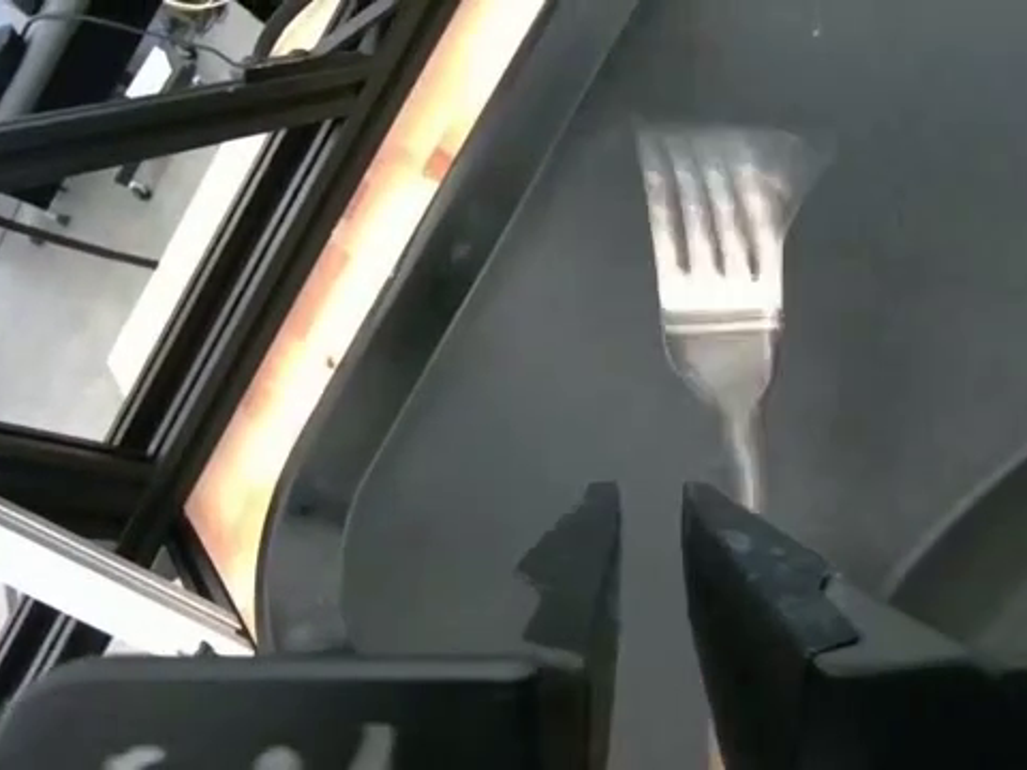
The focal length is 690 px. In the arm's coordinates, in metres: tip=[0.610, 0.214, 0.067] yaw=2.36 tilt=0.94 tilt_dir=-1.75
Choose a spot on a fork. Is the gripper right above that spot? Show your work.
Fork: at (728, 244)
Spot straight below the gripper: (811, 550)
Offset right in the picture ~ -0.006 m
Offset up in the picture ~ 0.074 m
Picture right, in the arm's axes = (cos(yaw), sin(yaw)) = (cos(2.36), sin(2.36)) = (-0.710, 0.704)
Picture up, in the arm's axes = (-sin(yaw), cos(yaw)) = (-0.704, -0.710)
Move = offset right * picture right + offset up * picture up = -0.006 * (-0.710, 0.704) + 0.074 * (-0.704, -0.710) = (-0.048, -0.057) m
Target = tip + move = (0.610, 0.214) + (-0.048, -0.057) = (0.562, 0.157) m
Length of the move = sqrt((-0.048)**2 + (-0.057)**2) = 0.075 m
Lined up (within 0.02 m)? 0.075 >= 0.02, so no
